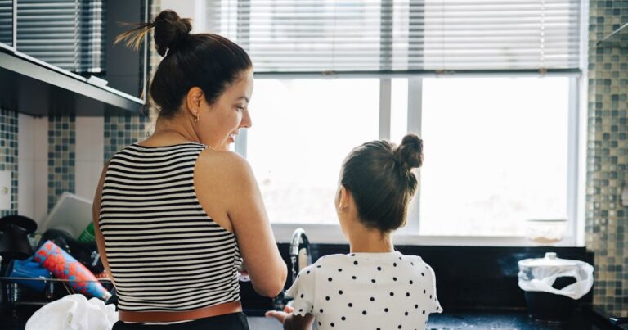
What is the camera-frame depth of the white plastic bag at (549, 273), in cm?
174.2
